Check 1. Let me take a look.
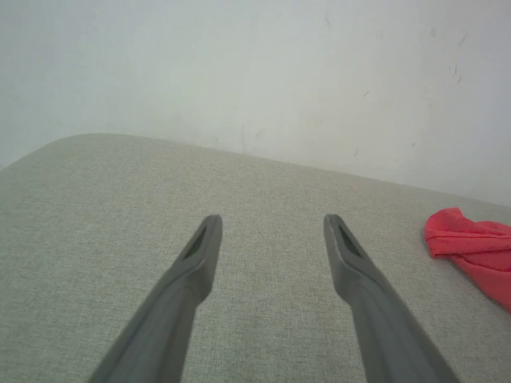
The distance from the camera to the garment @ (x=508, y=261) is 234 mm.
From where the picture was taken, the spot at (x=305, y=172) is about 414 mm away.
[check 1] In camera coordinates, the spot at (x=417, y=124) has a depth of 542 mm.
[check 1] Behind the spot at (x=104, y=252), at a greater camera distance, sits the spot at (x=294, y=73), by 278 mm.
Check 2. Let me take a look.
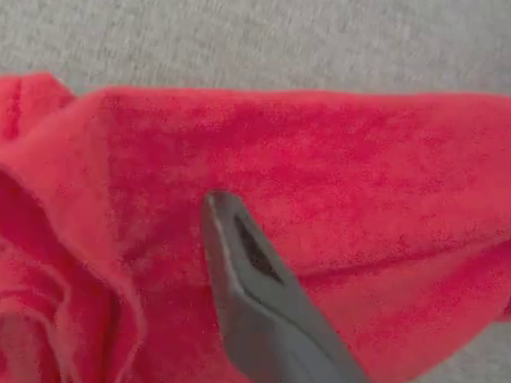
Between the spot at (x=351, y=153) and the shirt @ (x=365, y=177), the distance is 6 mm.
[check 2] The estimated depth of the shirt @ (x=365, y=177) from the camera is 134 mm.
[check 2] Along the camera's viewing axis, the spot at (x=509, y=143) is 150 mm out.
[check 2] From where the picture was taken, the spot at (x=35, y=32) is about 127 mm away.
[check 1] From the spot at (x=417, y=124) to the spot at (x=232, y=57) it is 415 mm.
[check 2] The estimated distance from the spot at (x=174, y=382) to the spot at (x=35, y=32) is 85 mm.
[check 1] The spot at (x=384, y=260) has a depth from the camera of 254 mm.
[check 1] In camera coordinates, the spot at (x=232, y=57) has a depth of 496 mm.
